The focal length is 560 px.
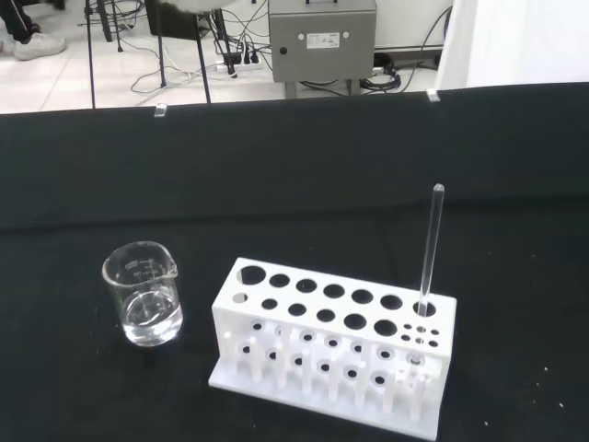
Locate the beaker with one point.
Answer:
(143, 296)

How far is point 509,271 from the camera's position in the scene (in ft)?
2.272

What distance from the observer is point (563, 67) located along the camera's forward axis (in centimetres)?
139.9

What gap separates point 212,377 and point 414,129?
1.850ft

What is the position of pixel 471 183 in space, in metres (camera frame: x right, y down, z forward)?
(0.257, -0.056, 0.830)

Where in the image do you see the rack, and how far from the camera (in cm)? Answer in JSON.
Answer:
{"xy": [331, 354], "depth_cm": 54.7}

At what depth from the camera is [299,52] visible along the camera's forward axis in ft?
7.974

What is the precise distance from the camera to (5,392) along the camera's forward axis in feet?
1.904

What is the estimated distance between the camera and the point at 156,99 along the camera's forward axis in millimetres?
2659

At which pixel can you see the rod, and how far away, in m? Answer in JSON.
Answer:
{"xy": [430, 249], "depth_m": 0.460}

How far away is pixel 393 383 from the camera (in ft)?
1.688

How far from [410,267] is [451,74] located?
4.009 feet

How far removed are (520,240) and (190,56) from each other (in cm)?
260.7

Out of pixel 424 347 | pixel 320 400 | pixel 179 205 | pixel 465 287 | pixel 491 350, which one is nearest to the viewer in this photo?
pixel 424 347

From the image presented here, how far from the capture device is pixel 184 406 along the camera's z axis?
562 millimetres

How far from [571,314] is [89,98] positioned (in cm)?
252.0

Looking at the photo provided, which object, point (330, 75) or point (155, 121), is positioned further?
point (330, 75)

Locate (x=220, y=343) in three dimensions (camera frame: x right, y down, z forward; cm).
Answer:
(-7.8, 12.3, 57.3)

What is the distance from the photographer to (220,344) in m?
0.573
